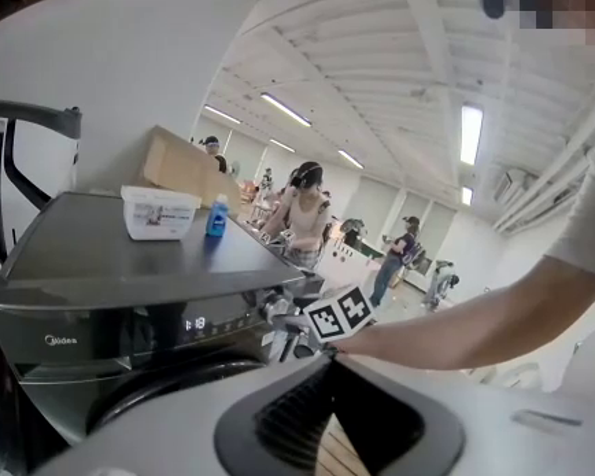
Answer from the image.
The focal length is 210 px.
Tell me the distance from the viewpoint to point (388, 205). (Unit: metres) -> Roughly 4.31 m.
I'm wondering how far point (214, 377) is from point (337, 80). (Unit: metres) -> It comes to 3.30 m.
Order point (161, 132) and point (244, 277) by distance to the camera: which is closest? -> Point (244, 277) is closest.
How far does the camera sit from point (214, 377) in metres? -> 0.34 m, roughly.
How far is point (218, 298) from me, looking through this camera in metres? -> That's 0.34 m.
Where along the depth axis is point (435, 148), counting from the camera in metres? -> Somewhere near 2.86 m.
